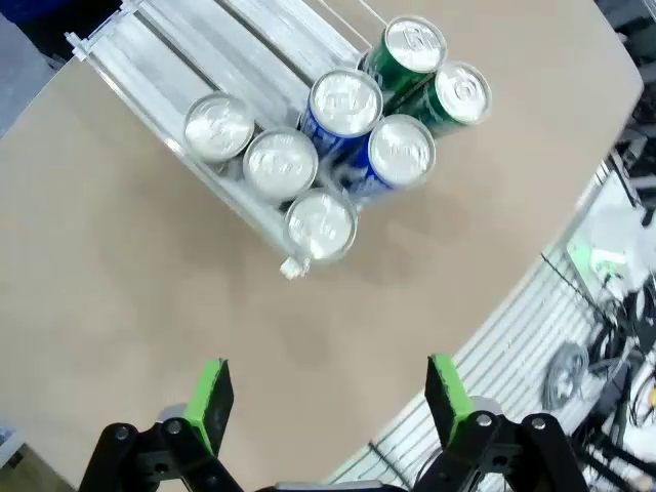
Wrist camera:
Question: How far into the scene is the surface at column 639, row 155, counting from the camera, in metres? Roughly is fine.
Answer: 1.45 metres

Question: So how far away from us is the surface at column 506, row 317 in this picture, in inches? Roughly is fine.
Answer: 23 inches

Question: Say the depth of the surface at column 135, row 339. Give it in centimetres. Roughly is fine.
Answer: 36 centimetres

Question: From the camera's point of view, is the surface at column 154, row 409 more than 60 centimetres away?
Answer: no

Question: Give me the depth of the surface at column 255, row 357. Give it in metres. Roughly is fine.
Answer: 0.39 metres

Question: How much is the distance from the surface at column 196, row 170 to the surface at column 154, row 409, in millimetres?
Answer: 276 millimetres

